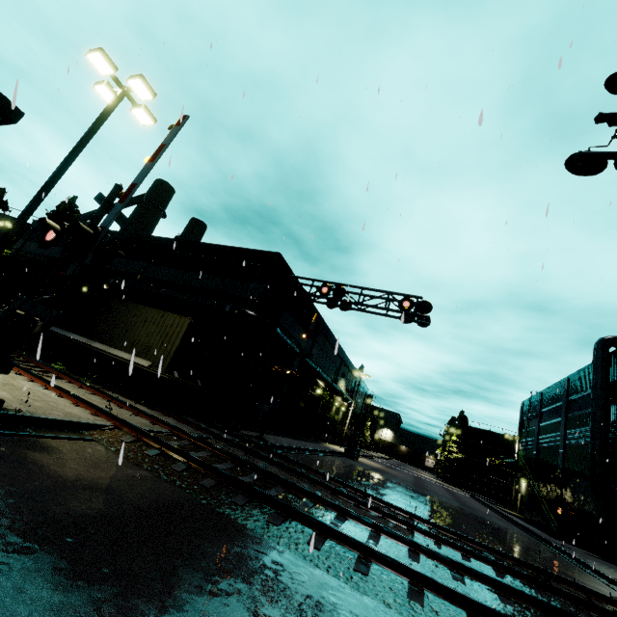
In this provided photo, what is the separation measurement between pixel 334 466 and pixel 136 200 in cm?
1833

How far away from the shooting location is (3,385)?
7648 mm

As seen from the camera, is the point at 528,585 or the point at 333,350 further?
the point at 333,350

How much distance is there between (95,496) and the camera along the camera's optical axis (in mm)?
4426

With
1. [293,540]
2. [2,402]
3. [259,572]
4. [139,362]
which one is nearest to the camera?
[259,572]

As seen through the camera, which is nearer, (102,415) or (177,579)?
(177,579)

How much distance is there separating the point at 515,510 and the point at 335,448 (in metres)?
27.5

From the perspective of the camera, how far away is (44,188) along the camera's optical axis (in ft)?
30.1

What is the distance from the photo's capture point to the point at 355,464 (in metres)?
26.9

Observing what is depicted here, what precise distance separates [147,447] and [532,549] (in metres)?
19.3

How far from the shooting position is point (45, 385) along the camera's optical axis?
901cm

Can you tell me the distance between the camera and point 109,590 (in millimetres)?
2816

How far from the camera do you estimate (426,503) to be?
17797mm

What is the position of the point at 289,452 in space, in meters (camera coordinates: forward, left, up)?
(17.41, 1.06, -8.13)

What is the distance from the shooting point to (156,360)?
13828 mm

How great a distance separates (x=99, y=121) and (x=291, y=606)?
44.0 feet

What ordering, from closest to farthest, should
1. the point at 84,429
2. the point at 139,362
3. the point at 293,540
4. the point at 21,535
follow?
1. the point at 21,535
2. the point at 293,540
3. the point at 84,429
4. the point at 139,362

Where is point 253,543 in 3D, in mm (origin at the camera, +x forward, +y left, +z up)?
(4805, 863, -3656)

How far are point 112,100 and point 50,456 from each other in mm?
11094

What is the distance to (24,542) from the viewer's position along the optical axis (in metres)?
3.02

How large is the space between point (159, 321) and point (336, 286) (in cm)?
877

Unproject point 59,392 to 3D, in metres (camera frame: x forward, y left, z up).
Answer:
(8.86, 7.16, -2.42)

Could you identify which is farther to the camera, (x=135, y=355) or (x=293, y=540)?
(x=135, y=355)
